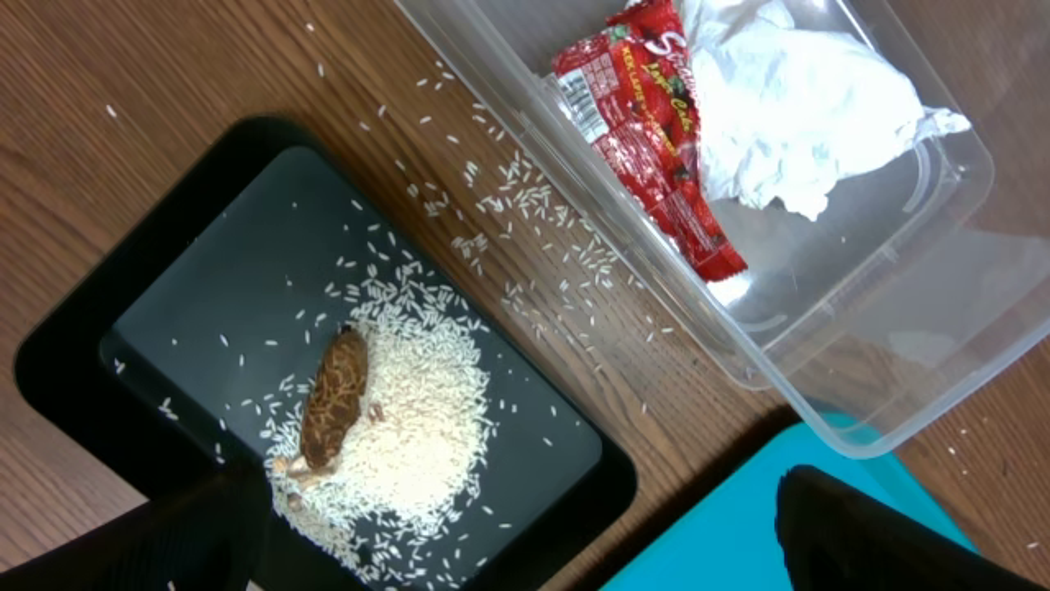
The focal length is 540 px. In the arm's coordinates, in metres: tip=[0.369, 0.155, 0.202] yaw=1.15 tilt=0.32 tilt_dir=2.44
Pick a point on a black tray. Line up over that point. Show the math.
Black tray: at (220, 265)
Where the gripper would land: (492, 303)
Gap right in the image: about -0.145 m
Gap up in the image: about 0.022 m
Image right, in the arm's axes = (cos(yaw), sin(yaw)) = (cos(1.15), sin(1.15)) = (0.408, 0.913)
Image up, in the arm's axes = (-sin(yaw), cos(yaw)) = (-0.913, 0.408)
Move = gap right * image right + gap up * image up = -0.145 * (0.408, 0.913) + 0.022 * (-0.913, 0.408) = (-0.079, -0.123) m
Target = tip + move = (0.369, 0.155) + (-0.079, -0.123) = (0.290, 0.032) m
Length of the move = sqrt((-0.079)^2 + (-0.123)^2) = 0.146 m
Lined up before the move (within 0.02 m)? 0.146 >= 0.02, so no
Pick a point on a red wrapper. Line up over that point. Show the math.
Red wrapper: at (625, 76)
Where the gripper would land: (492, 303)
Gap right in the image: about 0.060 m
Gap up in the image: about 0.112 m
Image right, in the arm's axes = (cos(yaw), sin(yaw)) = (cos(1.15), sin(1.15)) = (0.408, 0.913)
Image up, in the arm's axes = (-sin(yaw), cos(yaw)) = (-0.913, 0.408)
Move = gap right * image right + gap up * image up = 0.060 * (0.408, 0.913) + 0.112 * (-0.913, 0.408) = (-0.078, 0.100) m
Target = tip + move = (0.369, 0.155) + (-0.078, 0.100) = (0.291, 0.255) m
Length of the move = sqrt((-0.078)^2 + 0.100^2) = 0.127 m
Lined up before the move (within 0.02 m)? 0.127 >= 0.02, so no
